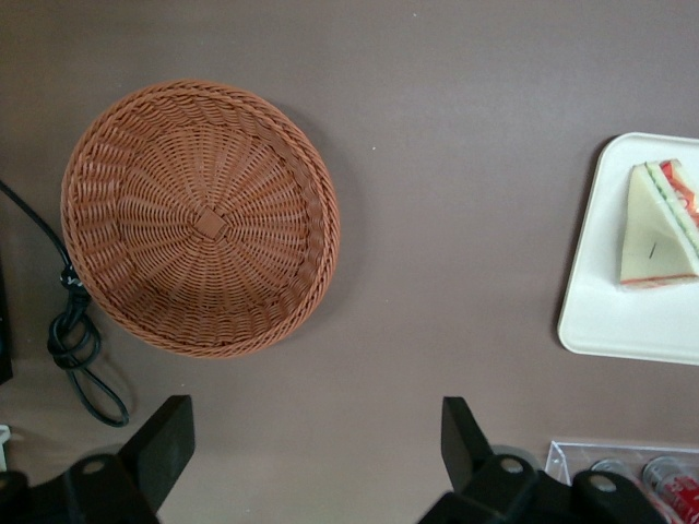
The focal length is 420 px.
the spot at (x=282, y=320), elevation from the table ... 5.3 centimeters
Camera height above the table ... 49.6 centimeters
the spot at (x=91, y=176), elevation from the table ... 4.3 centimeters
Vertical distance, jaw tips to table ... 35.0 centimeters
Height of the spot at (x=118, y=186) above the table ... 1.9 centimeters
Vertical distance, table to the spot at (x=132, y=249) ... 1.5 centimeters
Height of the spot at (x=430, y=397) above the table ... 0.0 centimeters
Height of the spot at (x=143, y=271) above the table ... 1.6 centimeters
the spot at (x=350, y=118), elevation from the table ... 0.0 centimeters
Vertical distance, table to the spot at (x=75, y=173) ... 5.7 centimeters
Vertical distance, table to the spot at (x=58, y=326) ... 1.8 centimeters
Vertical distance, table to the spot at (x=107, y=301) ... 5.4 centimeters
